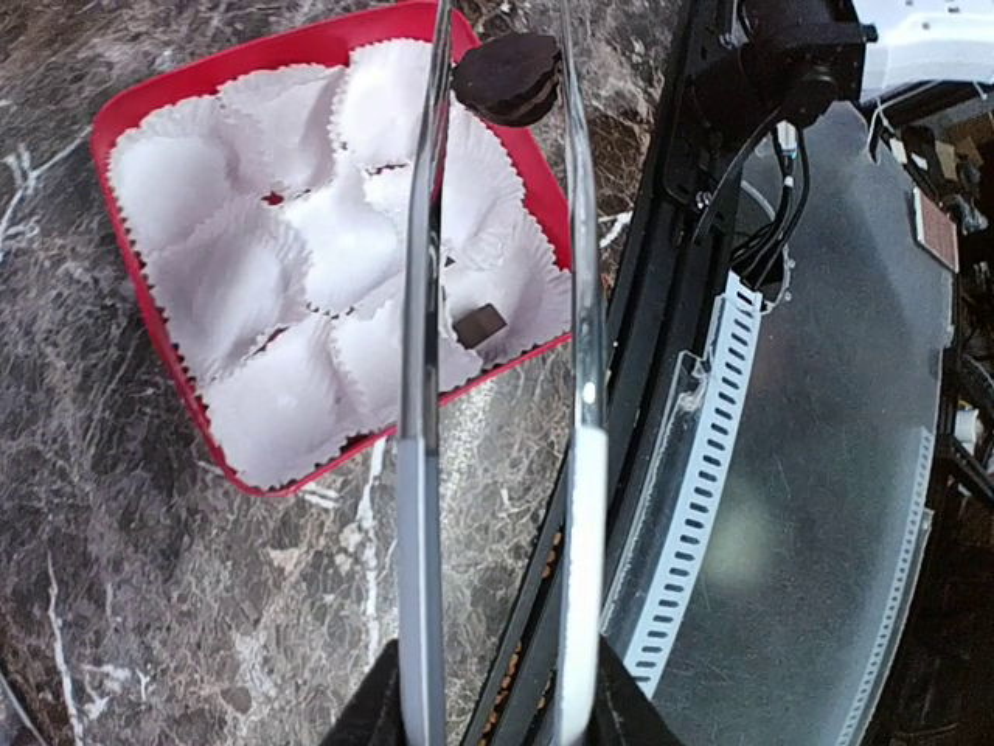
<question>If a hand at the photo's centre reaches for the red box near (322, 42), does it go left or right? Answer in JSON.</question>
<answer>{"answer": "left"}</answer>
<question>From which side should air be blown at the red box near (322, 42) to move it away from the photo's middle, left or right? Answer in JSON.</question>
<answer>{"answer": "right"}</answer>
